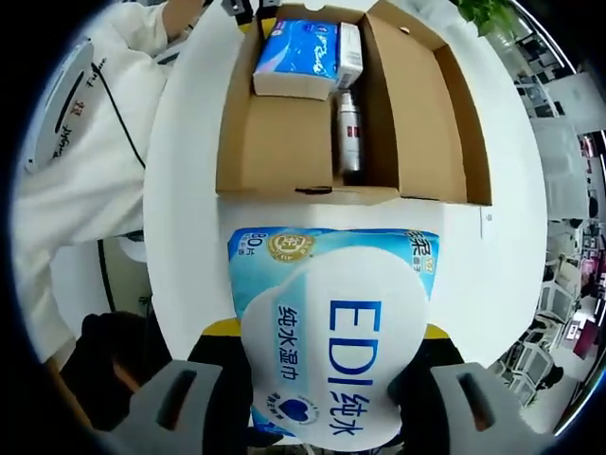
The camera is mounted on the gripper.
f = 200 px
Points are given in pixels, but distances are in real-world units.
[INFO] Euclidean the spot at <437, 270>–the spot at <155, 237>: 0.424 meters
[INFO] larger camera distance the spot at <155, 237> or the spot at <437, 270>: the spot at <437, 270>
[INFO] the spot at <329, 293> depth: 0.065 meters
[INFO] 3D distance between the spot at <344, 63> and the spot at <356, 335>: 0.259 meters
[INFO] the spot at <311, 97> vs the spot at <344, 63> nearer: the spot at <344, 63>
[INFO] sensor-to-spot at <346, 227> distance: 0.247 meters
[INFO] the spot at <356, 335> camera range: 0.062 meters
